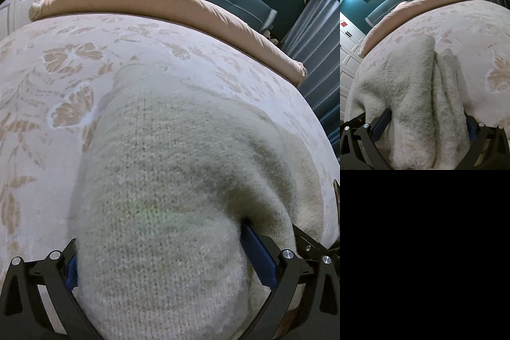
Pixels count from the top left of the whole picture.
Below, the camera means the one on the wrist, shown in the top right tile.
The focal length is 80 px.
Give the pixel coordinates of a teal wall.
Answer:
(355, 11)

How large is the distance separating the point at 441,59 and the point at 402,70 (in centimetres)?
5.7

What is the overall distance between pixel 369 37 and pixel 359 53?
9.72 inches

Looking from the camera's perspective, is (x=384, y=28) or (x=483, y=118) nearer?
(x=483, y=118)

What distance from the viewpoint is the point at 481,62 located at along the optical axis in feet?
0.350

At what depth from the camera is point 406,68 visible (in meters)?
0.106

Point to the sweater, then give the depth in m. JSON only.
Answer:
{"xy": [410, 85], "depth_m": 0.094}

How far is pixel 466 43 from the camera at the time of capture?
13.8 centimetres

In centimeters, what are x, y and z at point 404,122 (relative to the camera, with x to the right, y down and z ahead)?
(-2.3, 4.2, 8.2)

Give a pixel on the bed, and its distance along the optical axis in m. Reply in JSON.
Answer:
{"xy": [481, 39], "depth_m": 0.124}

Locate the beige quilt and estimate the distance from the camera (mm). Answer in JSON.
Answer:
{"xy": [381, 26], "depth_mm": 554}

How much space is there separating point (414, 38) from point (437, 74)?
0.747 ft

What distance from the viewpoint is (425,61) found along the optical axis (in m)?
0.096

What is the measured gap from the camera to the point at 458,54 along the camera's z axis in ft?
0.445

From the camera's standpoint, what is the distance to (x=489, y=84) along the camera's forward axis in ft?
0.293

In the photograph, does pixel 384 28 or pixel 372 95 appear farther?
pixel 384 28

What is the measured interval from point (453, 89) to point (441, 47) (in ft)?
0.389

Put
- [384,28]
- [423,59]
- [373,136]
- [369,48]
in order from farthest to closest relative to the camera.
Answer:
[369,48] > [384,28] > [423,59] > [373,136]

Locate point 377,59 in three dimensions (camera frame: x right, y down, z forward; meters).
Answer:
(-0.240, -0.129, 0.341)

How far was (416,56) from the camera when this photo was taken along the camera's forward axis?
10.4 cm

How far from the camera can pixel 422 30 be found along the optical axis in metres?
0.265
